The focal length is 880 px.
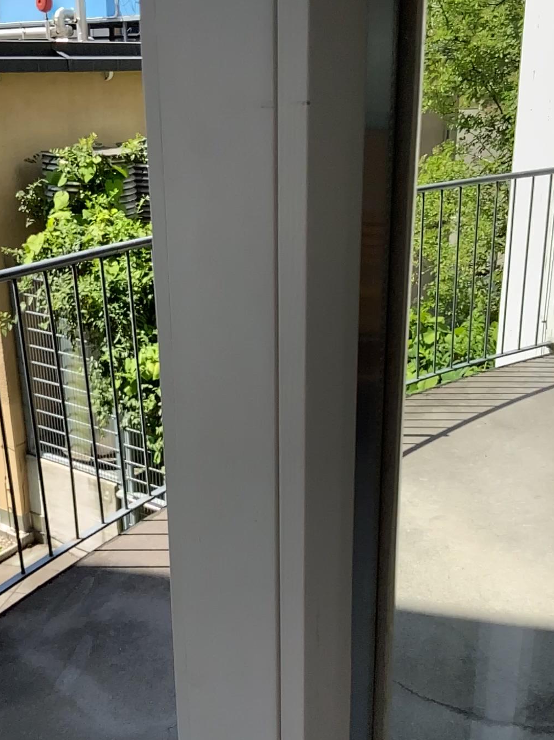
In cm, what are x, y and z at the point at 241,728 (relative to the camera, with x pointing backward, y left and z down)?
(-43, 2, 18)

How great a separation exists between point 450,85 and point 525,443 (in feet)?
1.66

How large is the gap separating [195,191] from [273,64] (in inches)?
2.5

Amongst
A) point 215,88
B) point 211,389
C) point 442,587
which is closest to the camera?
point 215,88

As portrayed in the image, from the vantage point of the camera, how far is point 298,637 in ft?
1.26

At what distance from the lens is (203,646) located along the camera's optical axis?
43 centimetres

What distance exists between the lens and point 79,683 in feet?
7.64

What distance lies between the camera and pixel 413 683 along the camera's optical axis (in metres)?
1.55

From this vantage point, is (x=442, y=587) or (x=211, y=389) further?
(x=442, y=587)

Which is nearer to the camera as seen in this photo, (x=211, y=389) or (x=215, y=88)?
(x=215, y=88)

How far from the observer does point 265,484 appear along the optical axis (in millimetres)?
371

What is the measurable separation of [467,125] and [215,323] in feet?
3.19

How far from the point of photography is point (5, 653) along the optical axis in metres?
2.46

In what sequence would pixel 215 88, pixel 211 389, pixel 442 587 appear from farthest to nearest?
pixel 442 587 > pixel 211 389 > pixel 215 88

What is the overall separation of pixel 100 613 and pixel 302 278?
8.17 ft

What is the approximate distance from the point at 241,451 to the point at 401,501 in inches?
44.2

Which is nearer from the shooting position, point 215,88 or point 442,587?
point 215,88

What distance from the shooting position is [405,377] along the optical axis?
4.44 feet

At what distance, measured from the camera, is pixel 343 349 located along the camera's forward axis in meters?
0.35

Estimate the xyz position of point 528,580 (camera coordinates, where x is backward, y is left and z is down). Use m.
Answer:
(-1.19, -0.34, 0.28)

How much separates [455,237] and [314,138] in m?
0.99

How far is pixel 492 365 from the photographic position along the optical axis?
1273 millimetres

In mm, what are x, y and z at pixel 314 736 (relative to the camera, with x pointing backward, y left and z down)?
(-423, -18, 177)
